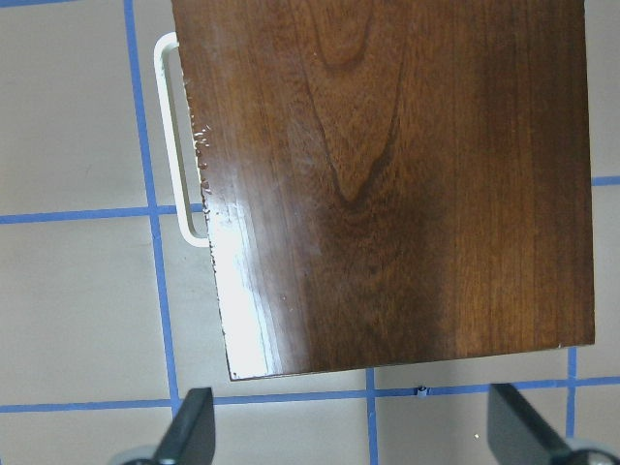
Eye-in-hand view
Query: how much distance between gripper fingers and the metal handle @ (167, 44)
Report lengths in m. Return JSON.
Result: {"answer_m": 0.301}
